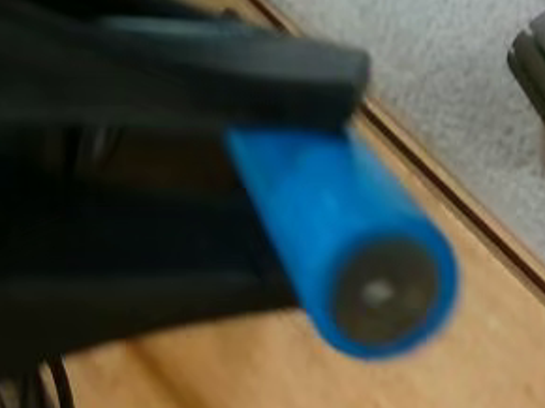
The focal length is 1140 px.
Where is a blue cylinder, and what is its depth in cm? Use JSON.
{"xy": [371, 266], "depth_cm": 13.1}
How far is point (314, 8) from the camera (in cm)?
52.8
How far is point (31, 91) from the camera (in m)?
0.148
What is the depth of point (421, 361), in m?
0.465
